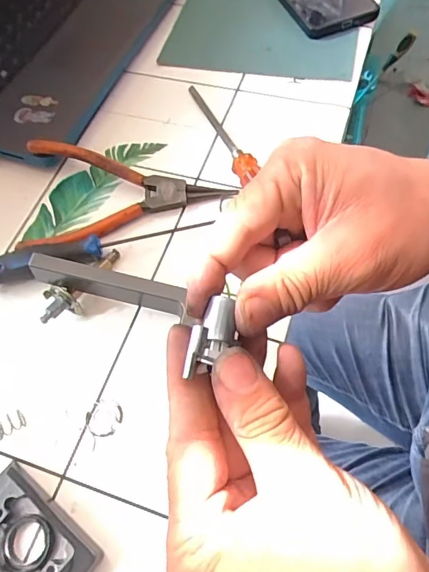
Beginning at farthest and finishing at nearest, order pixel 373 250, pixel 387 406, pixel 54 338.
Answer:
pixel 387 406 > pixel 54 338 > pixel 373 250

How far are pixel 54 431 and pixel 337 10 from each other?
32.40 inches

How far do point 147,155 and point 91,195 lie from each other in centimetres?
6.1

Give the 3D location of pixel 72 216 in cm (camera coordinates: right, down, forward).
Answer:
(-11.3, -5.6, 35.3)

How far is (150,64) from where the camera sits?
1.423 ft

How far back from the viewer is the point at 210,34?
568mm

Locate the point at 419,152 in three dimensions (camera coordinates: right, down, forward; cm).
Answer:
(67.4, -43.9, 145.8)

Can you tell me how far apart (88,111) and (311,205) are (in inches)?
11.76

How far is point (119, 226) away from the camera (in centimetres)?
34.1

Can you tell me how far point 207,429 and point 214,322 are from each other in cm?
3.8

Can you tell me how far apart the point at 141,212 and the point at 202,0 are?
1.116 ft

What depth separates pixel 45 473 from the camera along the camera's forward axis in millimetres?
263

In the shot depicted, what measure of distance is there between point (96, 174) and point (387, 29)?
121.3cm

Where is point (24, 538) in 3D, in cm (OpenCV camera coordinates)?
(-10.5, 14.0, 24.6)

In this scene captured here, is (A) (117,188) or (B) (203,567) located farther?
(A) (117,188)

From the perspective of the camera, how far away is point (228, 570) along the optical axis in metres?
0.133

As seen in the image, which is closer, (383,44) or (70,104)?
(70,104)

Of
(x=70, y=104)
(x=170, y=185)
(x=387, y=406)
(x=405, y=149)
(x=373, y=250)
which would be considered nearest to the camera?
(x=373, y=250)

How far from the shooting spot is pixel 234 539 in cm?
13.7

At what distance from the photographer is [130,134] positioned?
40.0 centimetres

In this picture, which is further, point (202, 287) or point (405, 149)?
point (405, 149)

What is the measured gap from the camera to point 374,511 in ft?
0.426

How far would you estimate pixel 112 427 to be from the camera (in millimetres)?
274
